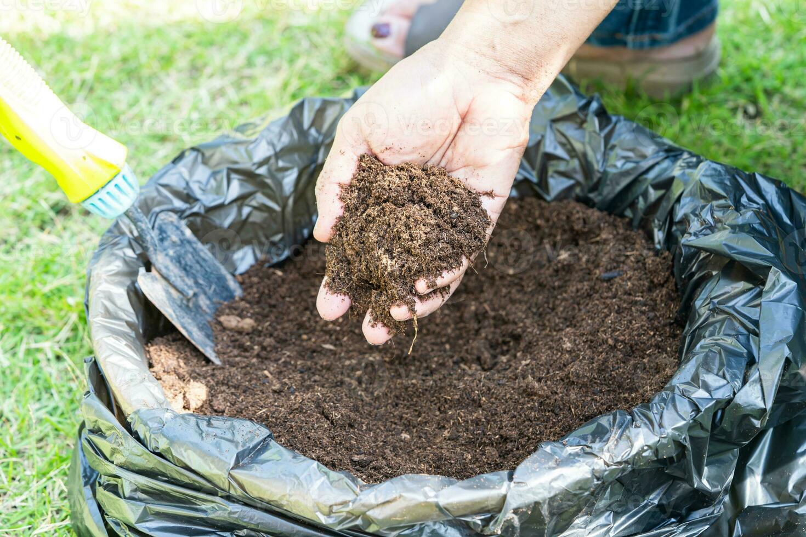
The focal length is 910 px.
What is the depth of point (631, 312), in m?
0.513
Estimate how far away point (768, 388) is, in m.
0.425
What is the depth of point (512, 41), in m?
0.508
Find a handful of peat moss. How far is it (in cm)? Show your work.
Position in the image: (401, 235)
Edge pixels: (342, 293), (455, 178)
Apparent size = sqrt((455 - 342)**2 + (293 - 178)**2) = 161 px
Physical size ~ 8.5 cm
Distance = focal length * physical size / apparent size = 910 * 8.5 / 161 = 48.0 cm
